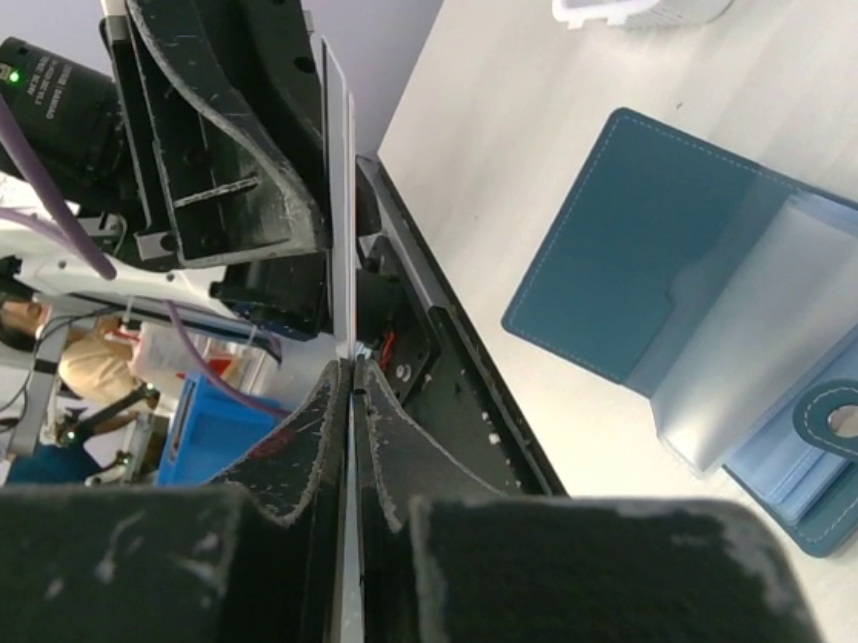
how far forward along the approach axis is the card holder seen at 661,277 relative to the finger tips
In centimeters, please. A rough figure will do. 8
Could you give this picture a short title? Robot Gripper Beside an Open Holder
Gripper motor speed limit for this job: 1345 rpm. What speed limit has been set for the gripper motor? The gripper motor speed limit is set to 1345 rpm.
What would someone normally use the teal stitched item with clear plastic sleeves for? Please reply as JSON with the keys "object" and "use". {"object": "teal card holder", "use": "storing and carrying cards in its clear sleeves"}
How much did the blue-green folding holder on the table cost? I can't tell what it cost, since the photo doesn't show a price.
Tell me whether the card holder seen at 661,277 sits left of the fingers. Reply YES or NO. NO
